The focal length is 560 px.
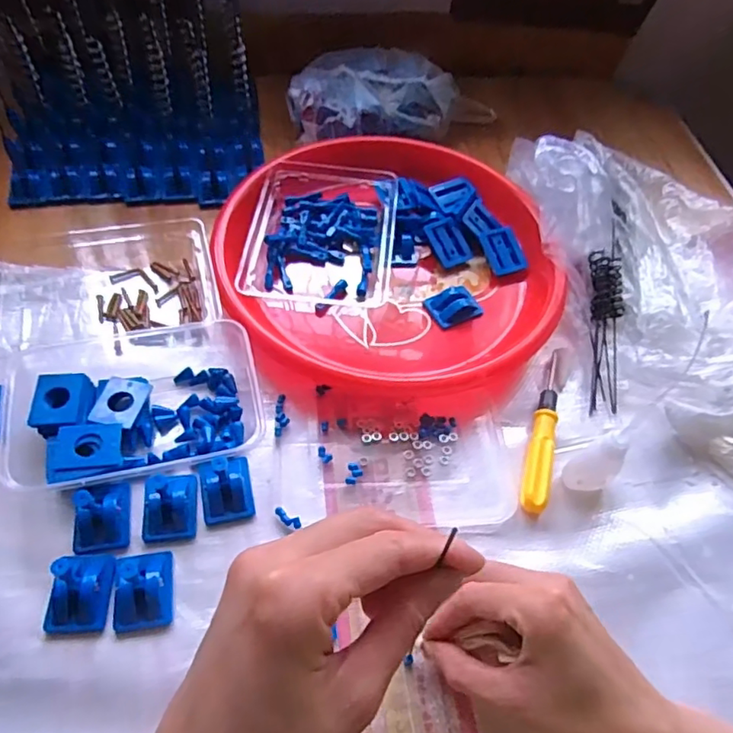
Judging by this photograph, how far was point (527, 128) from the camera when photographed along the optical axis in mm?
691

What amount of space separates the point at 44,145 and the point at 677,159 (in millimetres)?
682

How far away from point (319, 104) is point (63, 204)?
271mm

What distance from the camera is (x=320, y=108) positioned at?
0.577 metres

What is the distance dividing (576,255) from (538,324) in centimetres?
6.6

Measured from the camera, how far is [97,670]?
1.021 feet

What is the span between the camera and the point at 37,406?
15.11 inches

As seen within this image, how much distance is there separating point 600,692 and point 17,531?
0.349 metres

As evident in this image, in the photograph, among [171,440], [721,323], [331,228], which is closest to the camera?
[171,440]

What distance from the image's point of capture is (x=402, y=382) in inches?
17.23

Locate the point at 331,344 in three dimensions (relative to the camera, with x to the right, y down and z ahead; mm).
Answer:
(-29, -17, 461)

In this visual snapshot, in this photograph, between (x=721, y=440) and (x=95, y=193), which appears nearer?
(x=721, y=440)

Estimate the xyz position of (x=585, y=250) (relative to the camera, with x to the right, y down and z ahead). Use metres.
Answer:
(0.177, -0.093, 0.461)

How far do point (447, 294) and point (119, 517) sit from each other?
0.310 m

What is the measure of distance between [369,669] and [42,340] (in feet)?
1.257

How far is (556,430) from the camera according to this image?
0.441 m

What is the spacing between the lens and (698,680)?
340 mm

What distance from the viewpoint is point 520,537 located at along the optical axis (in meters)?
0.383

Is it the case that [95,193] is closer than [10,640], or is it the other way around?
[10,640]

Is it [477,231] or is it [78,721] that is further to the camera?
[477,231]

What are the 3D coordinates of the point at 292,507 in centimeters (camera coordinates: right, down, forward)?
(-5.1, 9.6, 37.8)

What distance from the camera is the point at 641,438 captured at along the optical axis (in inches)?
16.56

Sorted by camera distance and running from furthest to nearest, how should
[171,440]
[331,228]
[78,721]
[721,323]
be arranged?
1. [331,228]
2. [721,323]
3. [171,440]
4. [78,721]
